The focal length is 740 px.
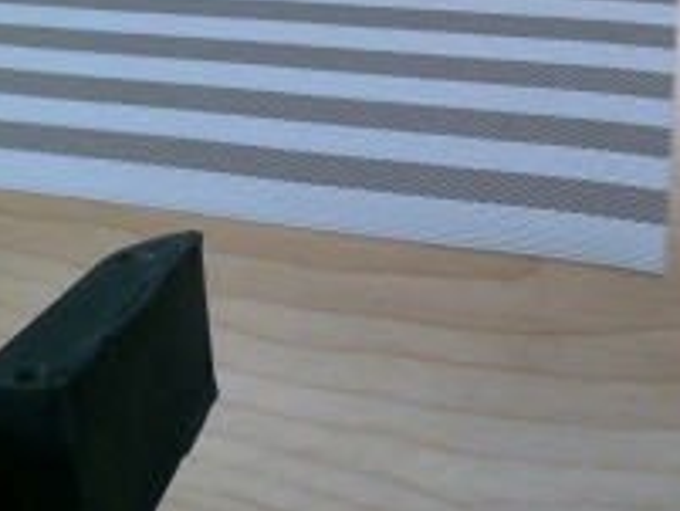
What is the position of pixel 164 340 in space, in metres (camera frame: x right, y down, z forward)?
(-0.019, 0.009, 0.086)

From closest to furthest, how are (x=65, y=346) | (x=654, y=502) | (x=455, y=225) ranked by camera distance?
(x=65, y=346) → (x=654, y=502) → (x=455, y=225)

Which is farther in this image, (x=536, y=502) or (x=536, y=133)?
(x=536, y=133)

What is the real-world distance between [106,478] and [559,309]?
11.5 cm

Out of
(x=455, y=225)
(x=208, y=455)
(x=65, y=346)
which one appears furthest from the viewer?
(x=455, y=225)

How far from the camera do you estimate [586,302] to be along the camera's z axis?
0.535ft

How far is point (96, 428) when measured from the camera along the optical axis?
72 millimetres

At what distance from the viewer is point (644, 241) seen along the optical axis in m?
0.169

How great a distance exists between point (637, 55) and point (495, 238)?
8.0 centimetres

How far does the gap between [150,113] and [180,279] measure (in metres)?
0.151

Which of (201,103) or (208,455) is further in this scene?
(201,103)

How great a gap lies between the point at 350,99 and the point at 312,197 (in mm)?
38

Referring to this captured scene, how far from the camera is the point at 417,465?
149mm

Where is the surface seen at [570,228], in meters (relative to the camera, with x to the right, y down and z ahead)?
(0.057, -0.007, 0.176)

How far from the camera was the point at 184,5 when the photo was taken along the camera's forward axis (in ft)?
0.859

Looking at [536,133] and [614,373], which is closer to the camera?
[614,373]

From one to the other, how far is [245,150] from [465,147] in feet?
0.204

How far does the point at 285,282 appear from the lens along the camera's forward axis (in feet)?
0.599

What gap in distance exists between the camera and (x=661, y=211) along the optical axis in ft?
0.568

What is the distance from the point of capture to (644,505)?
13.6 centimetres

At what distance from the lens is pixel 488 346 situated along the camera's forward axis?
16.2cm

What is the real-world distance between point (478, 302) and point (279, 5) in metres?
0.138

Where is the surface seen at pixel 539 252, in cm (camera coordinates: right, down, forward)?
(4.8, -0.1, 17.3)
